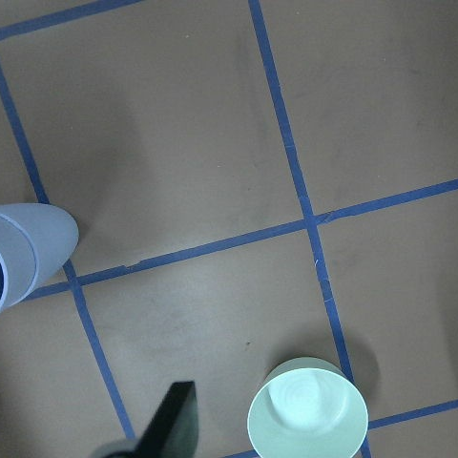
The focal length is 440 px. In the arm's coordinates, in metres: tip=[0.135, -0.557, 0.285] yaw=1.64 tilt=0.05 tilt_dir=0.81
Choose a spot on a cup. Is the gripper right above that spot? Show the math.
Cup: at (307, 410)
Spot straight below the gripper: (300, 248)
Error right in the picture: about 0.004 m
Error up in the picture: about -0.181 m
Picture right, in the arm's axes = (cos(yaw), sin(yaw)) = (cos(1.64), sin(1.64)) = (-0.069, 0.998)
Picture up, in the arm's axes = (-sin(yaw), cos(yaw)) = (-0.998, -0.069)
Move = error right * picture right + error up * picture up = 0.004 * (-0.069, 0.998) + (-0.181) * (-0.998, -0.069) = (0.180, 0.016) m
Target = tip + move = (0.135, -0.557) + (0.180, 0.016) = (0.315, -0.541) m
Length of the move = sqrt(0.180^2 + 0.016^2) = 0.181 m
Lined up (within 0.02 m)? 0.181 >= 0.02, so no
